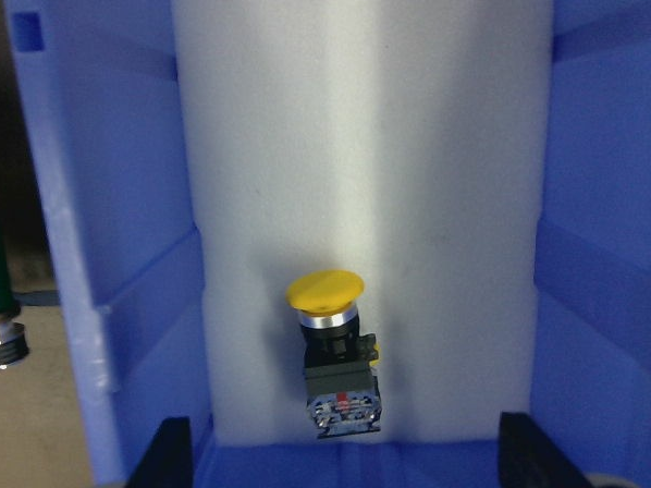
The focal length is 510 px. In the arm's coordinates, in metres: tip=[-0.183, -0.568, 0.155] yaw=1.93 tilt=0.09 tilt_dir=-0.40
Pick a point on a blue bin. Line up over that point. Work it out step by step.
Blue bin: pixel (126, 377)
Spot straight below the gripper: (340, 322)
Offset right in the image ≈ -0.083 m
Offset up in the image ≈ 0.002 m
Image right, in the arm's axes = (cos(yaw), sin(yaw)) = (cos(1.93), sin(1.93)) = (-0.352, 0.936)
Image up, in the arm's axes = (-sin(yaw), cos(yaw)) = (-0.936, -0.352)
Move = offset right * image right + offset up * image up = -0.083 * (-0.352, 0.936) + 0.002 * (-0.936, -0.352) = (0.027, -0.078) m
Target = tip + move = (-0.183, -0.568) + (0.027, -0.078) = (-0.156, -0.646) m
Length of the move = sqrt(0.027^2 + (-0.078)^2) = 0.083 m
Lined up before moving (within 0.02 m)? 0.083 >= 0.02, so no
